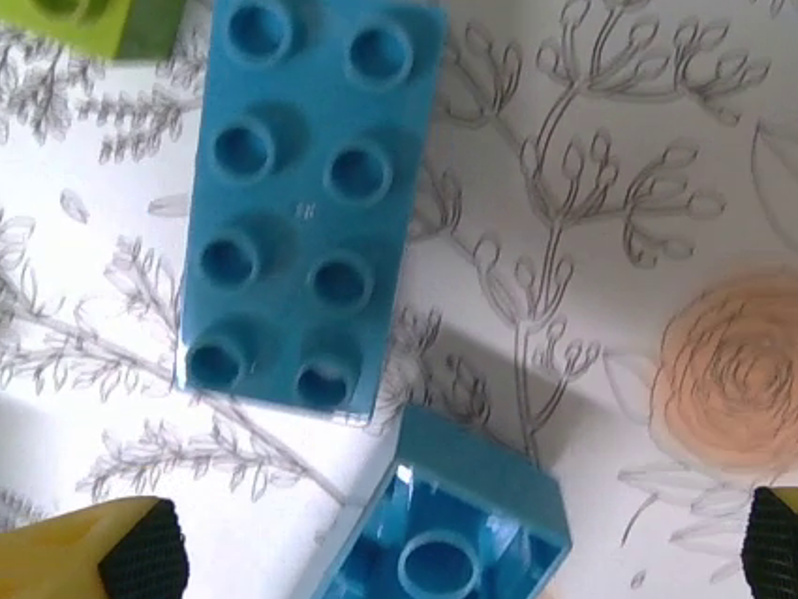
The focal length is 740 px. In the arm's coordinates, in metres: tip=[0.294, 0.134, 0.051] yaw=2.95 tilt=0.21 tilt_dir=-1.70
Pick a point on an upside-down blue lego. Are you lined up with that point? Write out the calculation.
Upside-down blue lego: pixel (414, 568)
Where the gripper would land: (464, 393)
Gap right in the picture: about -0.009 m
Gap up in the picture: about -0.023 m
Picture right, in the arm's axes = (cos(yaw), sin(yaw)) = (cos(2.95), sin(2.95)) = (-0.982, 0.190)
Picture up, in the arm's axes = (-sin(yaw), cos(yaw)) = (-0.190, -0.982)
Move = gap right * picture right + gap up * picture up = -0.009 * (-0.982, 0.190) + (-0.023) * (-0.190, -0.982) = (0.013, 0.021) m
Target = tip + move = (0.294, 0.134) + (0.013, 0.021) = (0.307, 0.155) m
Length of the move = sqrt(0.013^2 + 0.021^2) = 0.025 m
Lined up (within 0.02 m)? 0.025 >= 0.02, so no
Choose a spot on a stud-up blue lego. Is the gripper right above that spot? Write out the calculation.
Stud-up blue lego: pixel (301, 192)
Where the gripper would land: (464, 393)
Gap right in the picture: about -0.022 m
Gap up in the picture: about 0.041 m
Picture right, in the arm's axes = (cos(yaw), sin(yaw)) = (cos(2.95), sin(2.95)) = (-0.982, 0.190)
Picture up, in the arm's axes = (-sin(yaw), cos(yaw)) = (-0.190, -0.982)
Move = gap right * picture right + gap up * picture up = -0.022 * (-0.982, 0.190) + 0.041 * (-0.190, -0.982) = (0.014, -0.044) m
Target = tip + move = (0.294, 0.134) + (0.014, -0.044) = (0.308, 0.090) m
Length of the move = sqrt(0.014^2 + (-0.044)^2) = 0.046 m
Lined up (within 0.02 m)? 0.046 >= 0.02, so no
